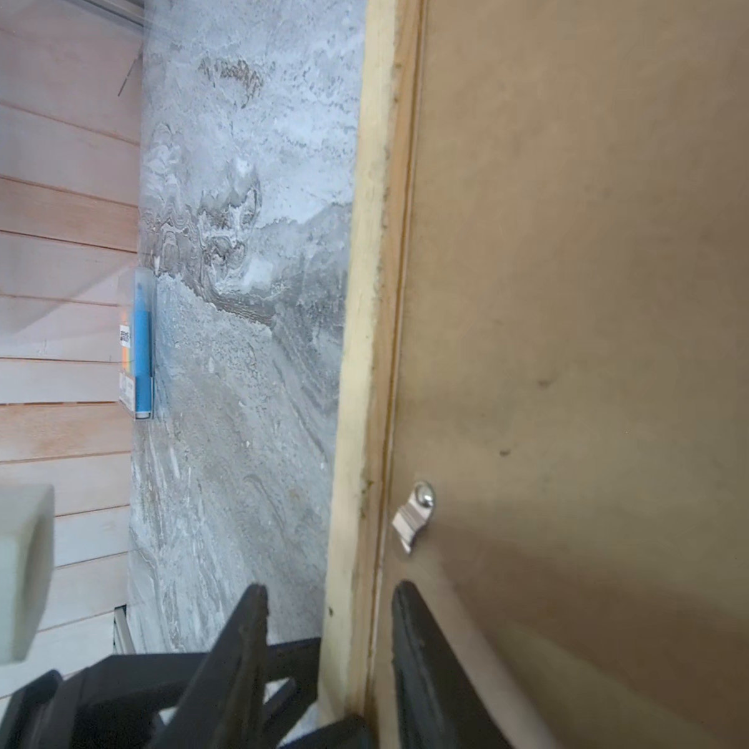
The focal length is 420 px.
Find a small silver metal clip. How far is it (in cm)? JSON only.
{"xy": [413, 516], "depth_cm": 11.3}
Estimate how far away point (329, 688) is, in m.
0.129
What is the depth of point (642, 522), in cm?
7.1
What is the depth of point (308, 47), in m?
0.181
